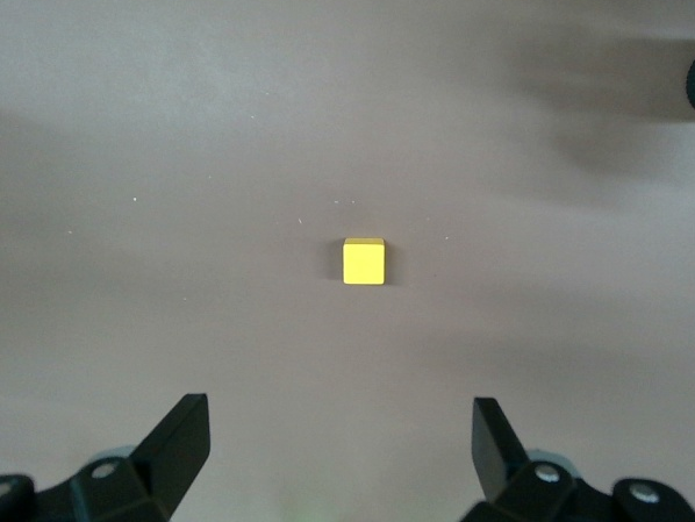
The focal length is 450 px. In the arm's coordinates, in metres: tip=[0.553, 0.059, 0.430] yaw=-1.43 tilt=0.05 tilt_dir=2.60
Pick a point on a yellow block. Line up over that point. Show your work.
Yellow block: pixel (363, 254)
Spot straight below the gripper: (372, 245)
Gap right in the picture ≈ -0.011 m
Gap up in the picture ≈ -0.009 m
Picture right, in the arm's axes = (cos(yaw), sin(yaw)) = (cos(-1.43), sin(-1.43)) = (0.140, -0.990)
Picture up, in the arm's axes = (-sin(yaw), cos(yaw)) = (0.990, 0.140)
Move = gap right × picture right + gap up × picture up = -0.011 × (0.140, -0.990) + (-0.009) × (0.990, 0.140) = (-0.010, 0.010) m
New position = tip + move = (0.553, 0.059) + (-0.010, 0.010) = (0.543, 0.069) m
Length of the move = √((-0.010)² + 0.010²) = 0.014 m
Already lined up (within 0.02 m)? 0.014 < 0.02, so yes
